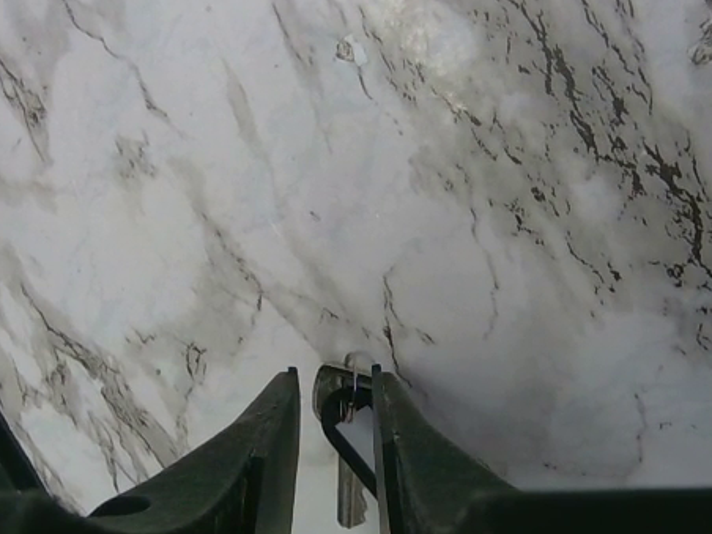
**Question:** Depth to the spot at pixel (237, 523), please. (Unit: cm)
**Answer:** about 7.8 centimetres

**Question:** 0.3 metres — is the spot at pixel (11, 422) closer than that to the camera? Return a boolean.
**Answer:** true

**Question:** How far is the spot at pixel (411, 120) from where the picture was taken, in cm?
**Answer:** about 13.3 centimetres

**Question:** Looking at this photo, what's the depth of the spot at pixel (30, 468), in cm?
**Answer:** about 25.6 centimetres

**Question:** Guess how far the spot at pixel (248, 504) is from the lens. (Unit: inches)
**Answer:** about 3.4 inches

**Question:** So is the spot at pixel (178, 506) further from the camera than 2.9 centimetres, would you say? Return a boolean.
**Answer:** true

